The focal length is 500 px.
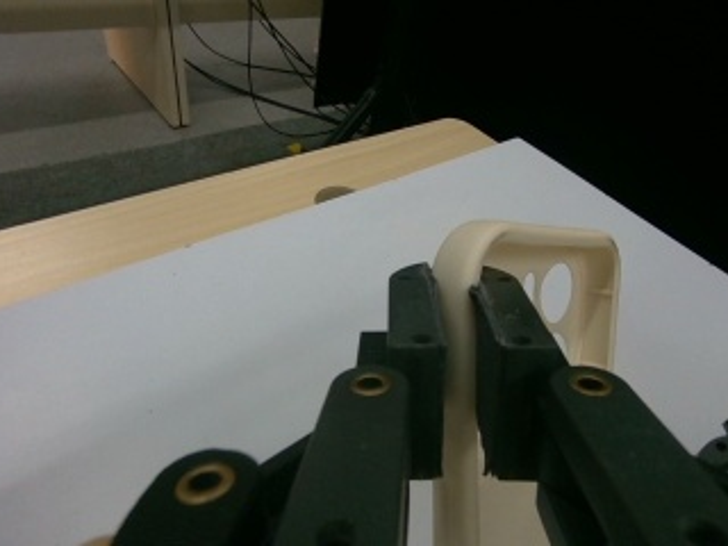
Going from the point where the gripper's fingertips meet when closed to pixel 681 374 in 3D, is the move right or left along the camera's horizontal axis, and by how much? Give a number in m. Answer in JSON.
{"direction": "right", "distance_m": 0.216}

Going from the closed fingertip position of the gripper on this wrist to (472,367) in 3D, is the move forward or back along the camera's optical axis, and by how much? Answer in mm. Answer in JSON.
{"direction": "back", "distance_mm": 18}

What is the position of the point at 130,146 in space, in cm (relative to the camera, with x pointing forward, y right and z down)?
(158.1, -71.0, -38.7)

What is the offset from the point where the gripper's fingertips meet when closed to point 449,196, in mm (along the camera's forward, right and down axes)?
(351, 61, -80)

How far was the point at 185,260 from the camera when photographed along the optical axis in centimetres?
36.1

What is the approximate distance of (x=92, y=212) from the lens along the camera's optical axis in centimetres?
41.4

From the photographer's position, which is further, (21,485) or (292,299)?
(292,299)

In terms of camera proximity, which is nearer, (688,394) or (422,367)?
(422,367)

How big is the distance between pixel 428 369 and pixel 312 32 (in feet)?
6.75

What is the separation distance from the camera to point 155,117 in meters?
1.71

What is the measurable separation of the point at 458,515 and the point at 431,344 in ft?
0.13

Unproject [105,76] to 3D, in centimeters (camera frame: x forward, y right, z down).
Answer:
(185.8, -92.2, -70.8)

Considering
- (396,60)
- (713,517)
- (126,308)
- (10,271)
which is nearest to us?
(713,517)

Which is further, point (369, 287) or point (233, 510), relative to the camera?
point (369, 287)

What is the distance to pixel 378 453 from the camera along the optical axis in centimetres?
5.7

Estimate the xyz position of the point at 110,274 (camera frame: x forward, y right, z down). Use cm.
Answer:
(34.4, -16.7, 0.1)

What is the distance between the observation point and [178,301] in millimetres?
335

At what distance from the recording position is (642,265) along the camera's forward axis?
0.43 metres

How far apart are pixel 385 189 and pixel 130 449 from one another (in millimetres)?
291

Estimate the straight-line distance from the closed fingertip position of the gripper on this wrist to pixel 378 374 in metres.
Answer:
0.04

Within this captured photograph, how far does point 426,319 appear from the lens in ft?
0.28

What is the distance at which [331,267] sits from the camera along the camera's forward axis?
14.84 inches

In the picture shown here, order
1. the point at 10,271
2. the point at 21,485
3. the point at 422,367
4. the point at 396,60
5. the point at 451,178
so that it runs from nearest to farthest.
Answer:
the point at 422,367 < the point at 21,485 < the point at 10,271 < the point at 451,178 < the point at 396,60

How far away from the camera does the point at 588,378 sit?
7.0cm

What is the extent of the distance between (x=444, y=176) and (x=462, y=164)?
32 millimetres

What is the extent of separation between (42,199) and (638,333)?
1470 millimetres

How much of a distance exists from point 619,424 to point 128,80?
2127 millimetres
